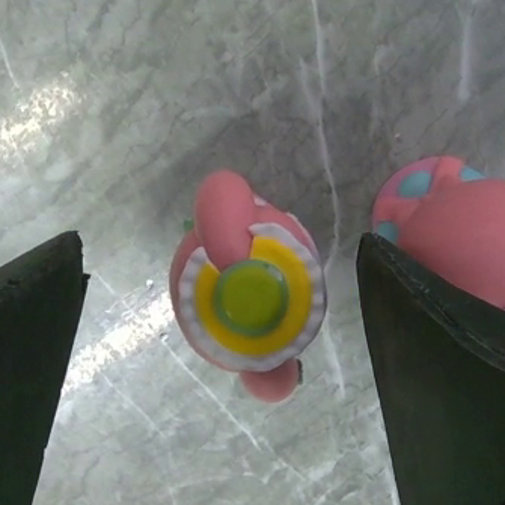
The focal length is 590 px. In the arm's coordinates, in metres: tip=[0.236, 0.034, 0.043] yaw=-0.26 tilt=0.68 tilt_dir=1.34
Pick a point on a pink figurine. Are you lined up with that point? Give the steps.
Pink figurine: pixel (247, 288)
Where the gripper would land if it went straight down: (220, 249)
Gap right in the image ≈ 0.007 m
Gap up in the image ≈ -0.003 m
Image right, in the arm's axes = (cos(yaw), sin(yaw)) = (cos(-0.26), sin(-0.26)) = (0.966, -0.257)
Image up, in the arm's axes = (-sin(yaw), cos(yaw)) = (0.257, 0.966)
Move = gap right * image right + gap up * image up = 0.007 * (0.966, -0.257) + (-0.003) * (0.257, 0.966) = (0.006, -0.005) m
New position = tip + move = (0.236, 0.034) + (0.006, -0.005) = (0.242, 0.029) m
Length of the move = sqrt(0.006^2 + (-0.005)^2) = 0.008 m
Lined up (within 0.02 m)? 0.008 < 0.02, so yes
